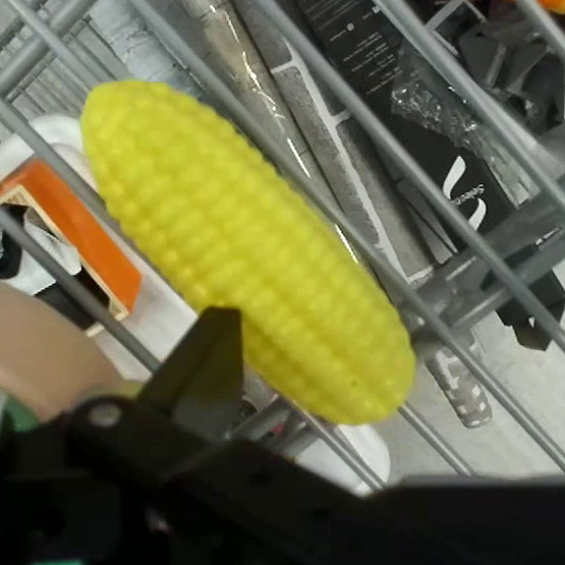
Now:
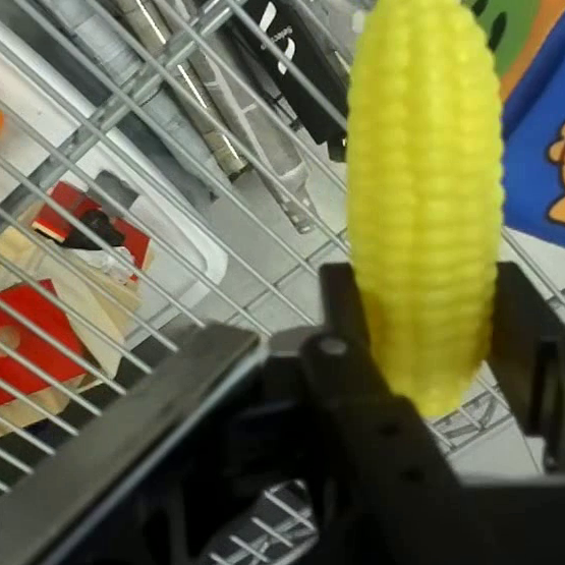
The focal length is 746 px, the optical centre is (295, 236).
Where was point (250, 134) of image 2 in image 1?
[415, 306]
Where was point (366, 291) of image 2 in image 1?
moved
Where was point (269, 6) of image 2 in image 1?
[457, 161]
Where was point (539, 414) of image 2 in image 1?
on the gripper
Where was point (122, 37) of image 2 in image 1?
[275, 190]
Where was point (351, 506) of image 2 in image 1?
on the gripper
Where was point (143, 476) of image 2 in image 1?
on the gripper
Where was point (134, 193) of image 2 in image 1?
hidden
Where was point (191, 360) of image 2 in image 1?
on the gripper
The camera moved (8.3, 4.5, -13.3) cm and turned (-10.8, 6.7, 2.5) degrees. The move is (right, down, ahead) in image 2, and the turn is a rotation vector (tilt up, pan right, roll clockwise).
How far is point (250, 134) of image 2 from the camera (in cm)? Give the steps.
Match in image 1: (415, 306)
Lens distortion: small
Corrected for the turn = (415, 306) rotated by (10.8, -6.7, -2.5) degrees = (326, 161)
Shift in x = 326 - 250 = 76 px
Pixels from centre = 326 - 295 = 31 px
Depth = (focal length * move right - pixels from centre * move ahead) / shift = (746 * 8.3 - 31 * (-13.3)) / 76 = (6191.8 - (-412.3)) / 76 = 6604.1 / 76 = 86.9 cm
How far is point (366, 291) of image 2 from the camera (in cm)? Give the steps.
Match in image 1: it moved, so can't triangulate
Estimated depth ≈ 15.7 cm
